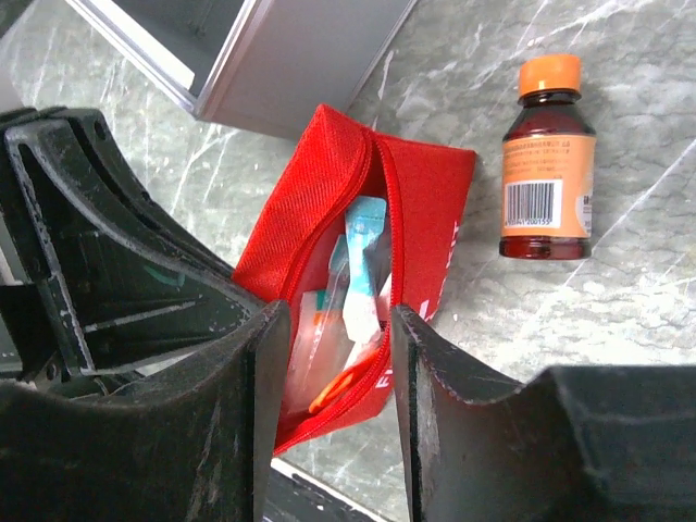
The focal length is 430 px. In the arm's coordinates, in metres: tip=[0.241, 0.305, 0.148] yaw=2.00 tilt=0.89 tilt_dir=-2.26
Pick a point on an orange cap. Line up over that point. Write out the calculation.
Orange cap: at (551, 71)
Going straight down, the gripper lands at: (410, 282)
Offset right in the image ≈ 0.054 m
Offset up in the image ≈ 0.102 m
Image right, in the arm's axes = (cos(yaw), sin(yaw)) = (cos(2.00), sin(2.00)) = (-0.416, 0.909)
Image up, in the arm's axes = (-sin(yaw), cos(yaw)) = (-0.909, -0.416)
Move = offset right × image right + offset up × image up = 0.054 × (-0.416, 0.909) + 0.102 × (-0.909, -0.416) = (-0.115, 0.007) m
Target = tip + move = (0.241, 0.305) + (-0.115, 0.007) = (0.126, 0.312) m
Length of the move = √((-0.115)² + 0.007²) = 0.115 m
Lined up already (within 0.02 m)? 0.115 ≥ 0.02, so no
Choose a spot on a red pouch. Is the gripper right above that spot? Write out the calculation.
Red pouch: at (342, 162)
Going straight down, the gripper lands at: (410, 282)
Offset right in the image ≈ -0.011 m
Offset up in the image ≈ 0.051 m
Image right, in the arm's axes = (cos(yaw), sin(yaw)) = (cos(2.00), sin(2.00)) = (-0.416, 0.909)
Image up, in the arm's axes = (-sin(yaw), cos(yaw)) = (-0.909, -0.416)
Move = offset right × image right + offset up × image up = -0.011 × (-0.416, 0.909) + 0.051 × (-0.909, -0.416) = (-0.042, -0.031) m
Target = tip + move = (0.241, 0.305) + (-0.042, -0.031) = (0.199, 0.274) m
Length of the move = √((-0.042)² + (-0.031)²) = 0.052 m
Lined up (within 0.02 m)? 0.052 ≥ 0.02, so no
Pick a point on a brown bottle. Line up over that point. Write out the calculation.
Brown bottle: at (549, 140)
Going straight down, the gripper lands at: (410, 282)
Offset right in the image ≈ 0.056 m
Offset up in the image ≈ 0.067 m
Image right, in the arm's axes = (cos(yaw), sin(yaw)) = (cos(2.00), sin(2.00)) = (-0.416, 0.909)
Image up, in the arm's axes = (-sin(yaw), cos(yaw)) = (-0.909, -0.416)
Move = offset right × image right + offset up × image up = 0.056 × (-0.416, 0.909) + 0.067 × (-0.909, -0.416) = (-0.084, 0.023) m
Target = tip + move = (0.241, 0.305) + (-0.084, 0.023) = (0.157, 0.328) m
Length of the move = √((-0.084)² + 0.023²) = 0.087 m
Lined up already (within 0.02 m)? 0.087 ≥ 0.02, so no
